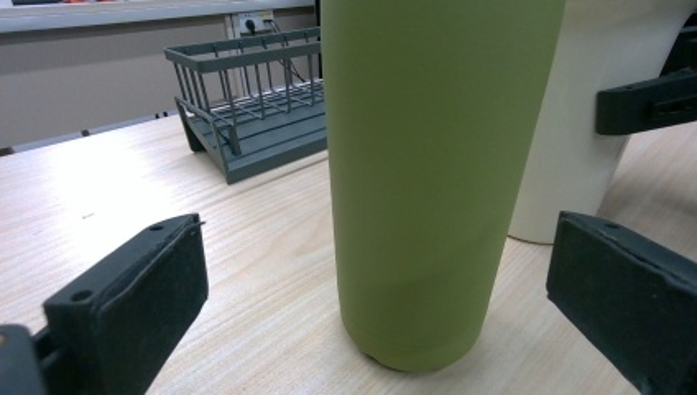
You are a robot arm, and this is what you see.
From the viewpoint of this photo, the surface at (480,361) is 16cm away.
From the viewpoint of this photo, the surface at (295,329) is 18cm away.
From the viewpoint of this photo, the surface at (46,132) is 134cm away.
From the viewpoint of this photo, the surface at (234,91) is 173cm away.
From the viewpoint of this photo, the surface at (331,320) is 18cm away.
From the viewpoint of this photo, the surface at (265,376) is 16cm away.
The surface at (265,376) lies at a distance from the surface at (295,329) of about 3cm.
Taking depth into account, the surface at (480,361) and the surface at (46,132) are 171cm apart.
